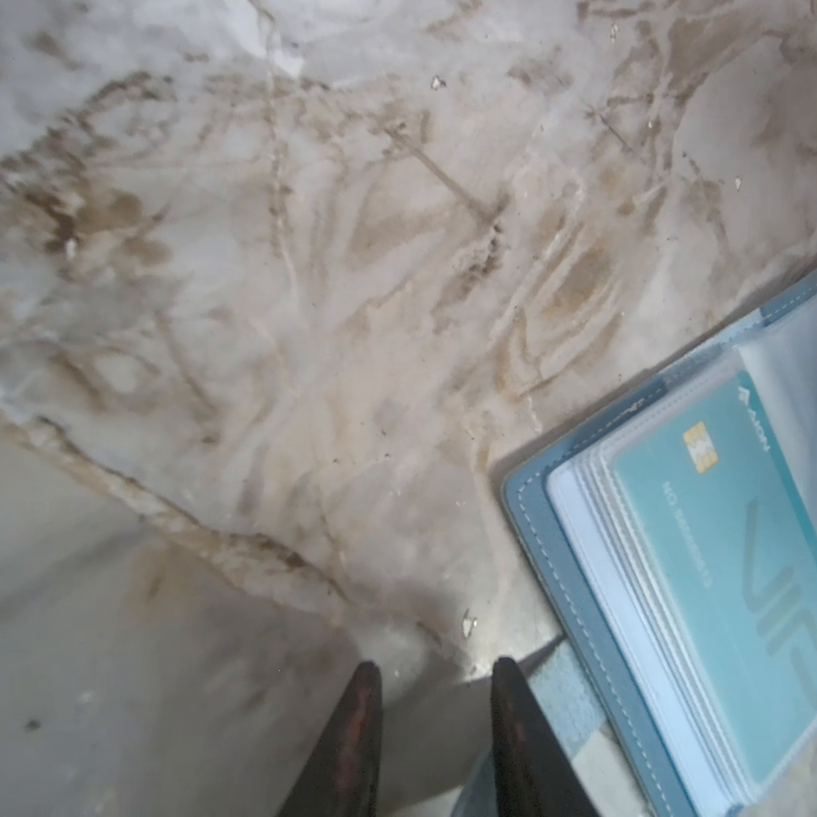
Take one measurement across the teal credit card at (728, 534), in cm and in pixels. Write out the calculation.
Physical size ≈ 8.7 cm
Opposite edges: (677, 414), (810, 726)
Size in the image = √((810 - 677)² + (726 - 414)²) = 339 px
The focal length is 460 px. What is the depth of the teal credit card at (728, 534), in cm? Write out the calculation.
Depth = focal length · physical size / size in the image = 460 · 8.7 / 339 = 11.8 cm
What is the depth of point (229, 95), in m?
0.102
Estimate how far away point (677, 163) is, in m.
0.142
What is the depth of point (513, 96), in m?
0.125
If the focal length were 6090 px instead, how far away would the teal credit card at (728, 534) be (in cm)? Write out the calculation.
Depth = focal length · physical size / size in the image = 6090 · 8.7 / 339 = 156.3 cm
